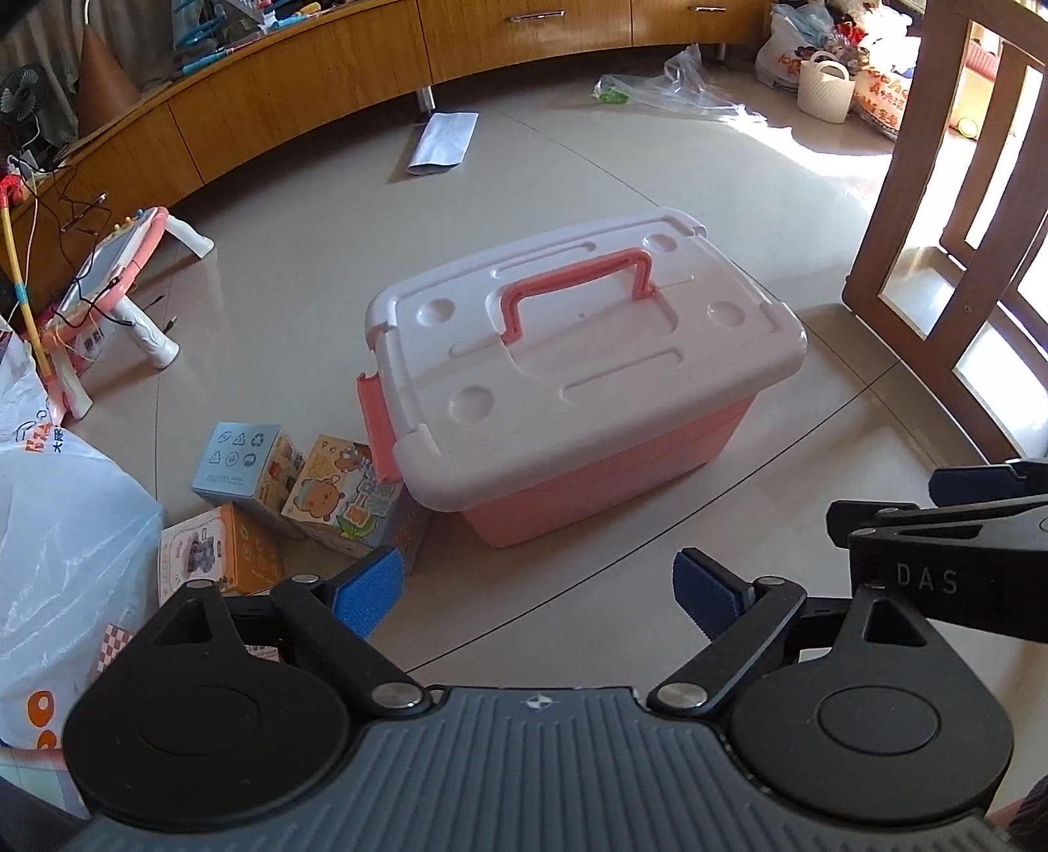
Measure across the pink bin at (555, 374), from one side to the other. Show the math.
Actual size ≈ 22.1 cm
Edge pixels: (529, 238), (627, 499)
Size in pixels = √((627 − 529)² + (499 − 238)²) = 279 px
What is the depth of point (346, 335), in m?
0.56
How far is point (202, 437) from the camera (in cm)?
49.7
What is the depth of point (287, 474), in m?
0.39
